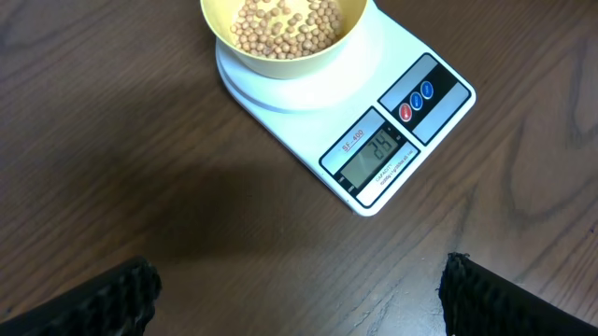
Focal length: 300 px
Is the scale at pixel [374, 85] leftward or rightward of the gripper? Right
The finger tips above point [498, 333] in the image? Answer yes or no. Yes
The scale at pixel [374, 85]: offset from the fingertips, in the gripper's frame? Right 0.062 metres, up 0.022 metres, forward 0.191 metres
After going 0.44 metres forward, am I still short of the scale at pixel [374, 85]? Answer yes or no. No
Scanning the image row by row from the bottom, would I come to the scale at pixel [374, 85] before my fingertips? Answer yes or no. No
